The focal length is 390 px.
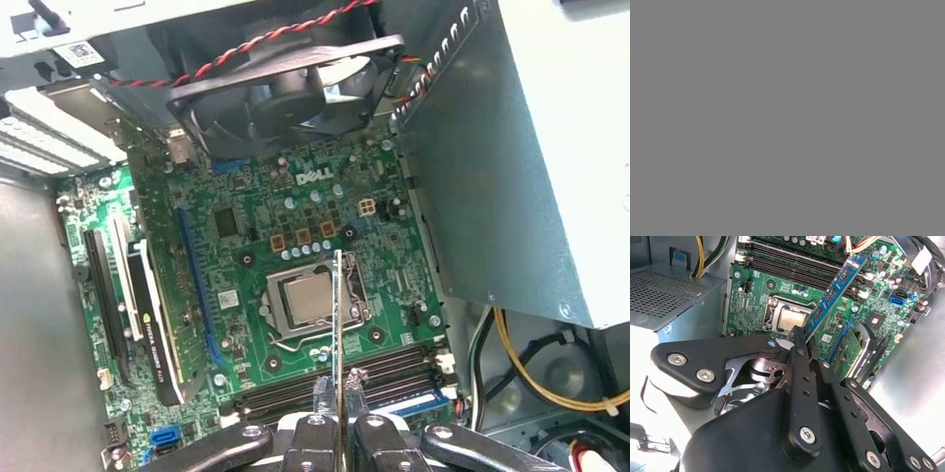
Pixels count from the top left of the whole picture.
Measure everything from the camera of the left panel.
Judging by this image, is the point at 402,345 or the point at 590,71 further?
the point at 402,345

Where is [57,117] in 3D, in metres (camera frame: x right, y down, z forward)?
(-0.130, -0.063, 0.196)

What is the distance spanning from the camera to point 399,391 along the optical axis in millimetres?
267

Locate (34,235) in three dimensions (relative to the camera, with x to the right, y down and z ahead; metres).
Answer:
(-0.181, -0.004, 0.251)

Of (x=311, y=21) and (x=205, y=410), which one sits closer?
(x=311, y=21)

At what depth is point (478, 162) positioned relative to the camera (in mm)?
192

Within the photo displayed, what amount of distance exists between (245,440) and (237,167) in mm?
215

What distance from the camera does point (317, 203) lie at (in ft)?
0.926

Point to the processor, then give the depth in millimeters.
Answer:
(306, 298), 273 millimeters

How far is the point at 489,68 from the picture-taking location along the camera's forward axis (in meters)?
0.162

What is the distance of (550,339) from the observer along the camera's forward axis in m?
0.290

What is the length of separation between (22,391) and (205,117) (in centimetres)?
17.8

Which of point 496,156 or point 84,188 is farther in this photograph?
point 84,188

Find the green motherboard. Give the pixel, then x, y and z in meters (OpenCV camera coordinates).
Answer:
[294, 210], at (-0.014, -0.022, 0.282)

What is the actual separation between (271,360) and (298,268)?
6.8 centimetres

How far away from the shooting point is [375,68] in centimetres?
17.8

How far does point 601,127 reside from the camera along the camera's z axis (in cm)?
14.5

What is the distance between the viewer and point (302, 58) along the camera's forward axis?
14.1 centimetres

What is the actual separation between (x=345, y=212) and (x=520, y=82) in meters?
0.153
